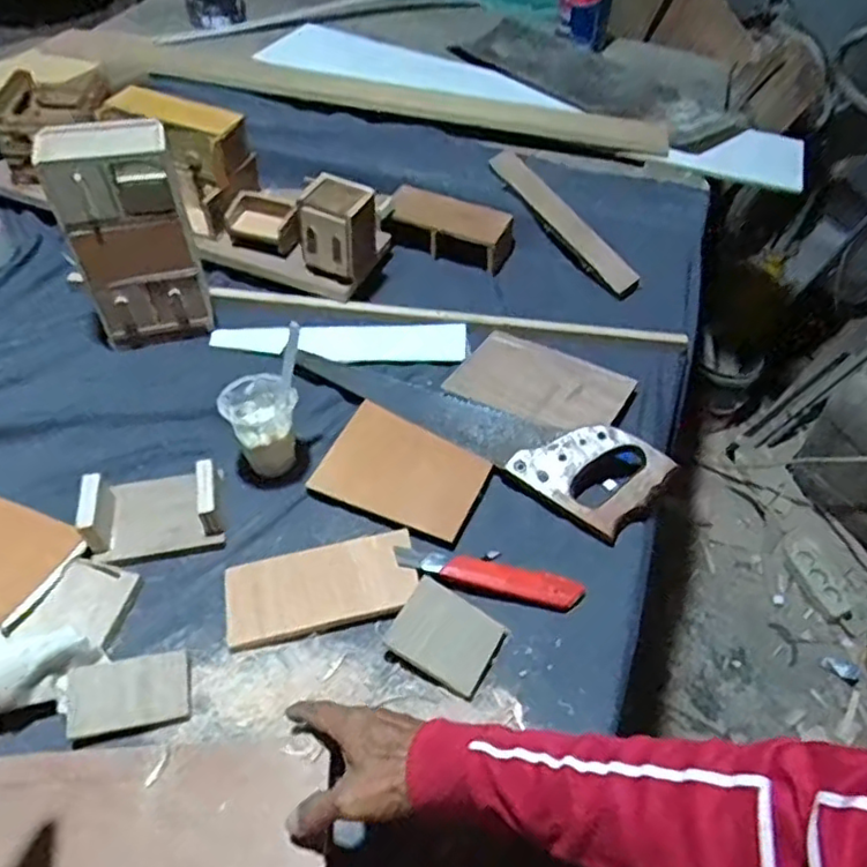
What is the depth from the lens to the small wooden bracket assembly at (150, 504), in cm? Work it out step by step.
Edges: (74, 525), (219, 506)
Actual span across the view ≈ 13.7 cm
Apparent span = √((219 - 74)² + (525 - 506)²) = 146 px
Focal length ≈ 710 px
Distance = focal length × actual span / apparent span = 710 × 13.7 / 146 = 66.6 cm
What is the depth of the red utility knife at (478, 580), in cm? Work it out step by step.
Edges: (394, 554), (582, 599)
Actual span across the view ≈ 18.1 cm
Apparent span = √((582 - 394)² + (599 - 554)²) = 193 px
Distance = focal length × actual span / apparent span = 710 × 18.1 / 193 = 66.6 cm
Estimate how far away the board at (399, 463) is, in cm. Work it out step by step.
Edges: (334, 441), (472, 510)
Actual span across the view ≈ 15.9 cm
Apparent span = √((472 - 334)² + (510 - 441)²) = 154 px
Distance = focal length × actual span / apparent span = 710 × 15.9 / 154 = 73.3 cm
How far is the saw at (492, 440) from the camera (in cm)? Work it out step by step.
Edges: (305, 354), (620, 532)
Actual span across the view ≈ 39.2 cm
Apparent span = √((620 - 305)² + (532 - 354)²) = 362 px
Distance = focal length × actual span / apparent span = 710 × 39.2 / 362 = 76.9 cm
